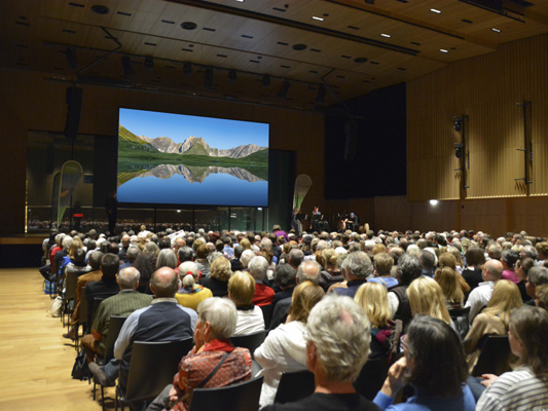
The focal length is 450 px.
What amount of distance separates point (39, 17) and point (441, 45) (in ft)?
38.3

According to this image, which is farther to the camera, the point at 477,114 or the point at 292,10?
the point at 477,114

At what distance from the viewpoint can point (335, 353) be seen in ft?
4.83

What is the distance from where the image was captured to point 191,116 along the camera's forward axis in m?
18.0

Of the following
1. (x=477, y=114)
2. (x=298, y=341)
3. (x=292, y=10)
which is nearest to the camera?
(x=298, y=341)

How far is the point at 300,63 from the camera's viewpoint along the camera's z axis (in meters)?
15.9

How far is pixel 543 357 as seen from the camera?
1760 millimetres

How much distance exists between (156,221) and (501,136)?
42.4ft

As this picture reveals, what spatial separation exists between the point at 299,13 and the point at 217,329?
11.1 metres

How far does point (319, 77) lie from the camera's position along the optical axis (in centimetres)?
1765

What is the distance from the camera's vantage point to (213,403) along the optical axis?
83.2 inches

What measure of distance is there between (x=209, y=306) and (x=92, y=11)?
1185cm

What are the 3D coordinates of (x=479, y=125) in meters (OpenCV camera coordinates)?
(6.80, -2.64, 14.83)

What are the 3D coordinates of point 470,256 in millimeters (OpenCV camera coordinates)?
(2399, 621, 5478)

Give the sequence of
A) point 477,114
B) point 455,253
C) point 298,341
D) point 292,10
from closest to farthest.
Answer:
point 298,341 → point 455,253 → point 292,10 → point 477,114

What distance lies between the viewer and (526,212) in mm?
14072

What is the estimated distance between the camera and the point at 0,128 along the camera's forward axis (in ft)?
53.2

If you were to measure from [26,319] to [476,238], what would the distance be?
8904 mm

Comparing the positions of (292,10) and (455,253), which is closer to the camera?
(455,253)

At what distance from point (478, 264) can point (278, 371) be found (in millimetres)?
3807

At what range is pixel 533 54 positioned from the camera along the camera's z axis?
1332cm

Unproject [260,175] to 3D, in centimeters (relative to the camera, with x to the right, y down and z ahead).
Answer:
(-57, -130, 1935)
